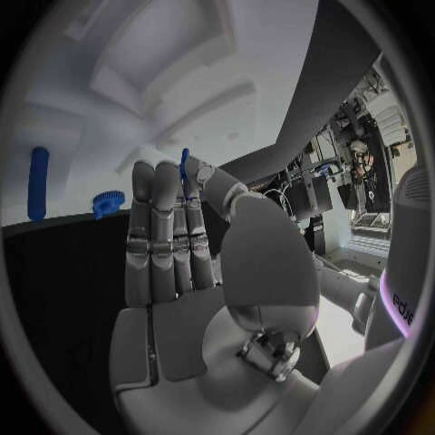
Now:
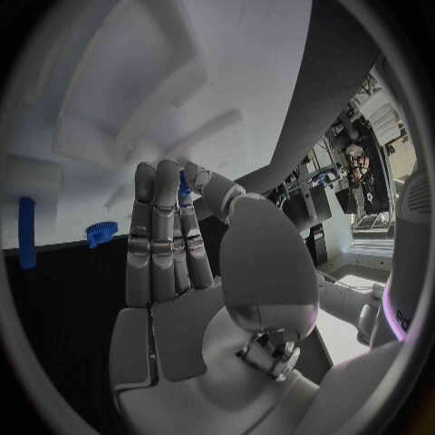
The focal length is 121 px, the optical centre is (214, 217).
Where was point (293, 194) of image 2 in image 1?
[295, 183]
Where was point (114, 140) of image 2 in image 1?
[140, 94]
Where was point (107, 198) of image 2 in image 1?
[120, 161]
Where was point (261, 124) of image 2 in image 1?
[271, 100]
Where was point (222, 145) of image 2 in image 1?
[235, 115]
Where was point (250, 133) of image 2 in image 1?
[261, 107]
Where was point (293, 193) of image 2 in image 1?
[295, 182]
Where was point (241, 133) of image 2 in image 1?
[253, 106]
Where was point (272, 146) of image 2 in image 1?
[279, 124]
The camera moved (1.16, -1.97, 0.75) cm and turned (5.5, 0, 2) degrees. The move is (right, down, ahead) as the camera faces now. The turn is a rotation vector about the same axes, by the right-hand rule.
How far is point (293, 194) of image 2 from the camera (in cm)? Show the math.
Same point in image 1: (295, 183)
Lens distortion: too large to triangulate
Depth ≈ 114.7 cm
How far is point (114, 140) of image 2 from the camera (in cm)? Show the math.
Same point in image 1: (140, 94)
Lens distortion: too large to triangulate
Depth ≈ 5.7 cm
